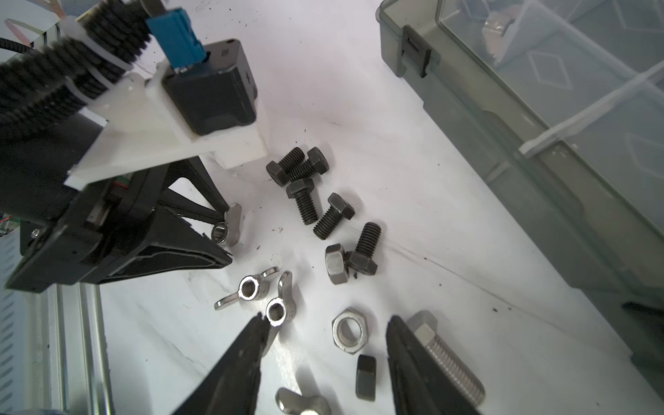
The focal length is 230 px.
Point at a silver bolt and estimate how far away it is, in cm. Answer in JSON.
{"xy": [445, 355], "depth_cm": 13.8}
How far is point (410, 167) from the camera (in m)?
0.192
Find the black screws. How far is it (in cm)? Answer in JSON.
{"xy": [305, 201], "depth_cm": 19.1}
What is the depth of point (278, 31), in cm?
27.6
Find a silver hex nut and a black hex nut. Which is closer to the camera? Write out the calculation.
Silver hex nut: pixel (348, 332), depth ≈ 16.8 cm
Black hex nut: pixel (366, 377), depth ≈ 14.2 cm
Comparison: 14.2 < 16.8
Answer: black hex nut
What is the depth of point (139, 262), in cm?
15.4
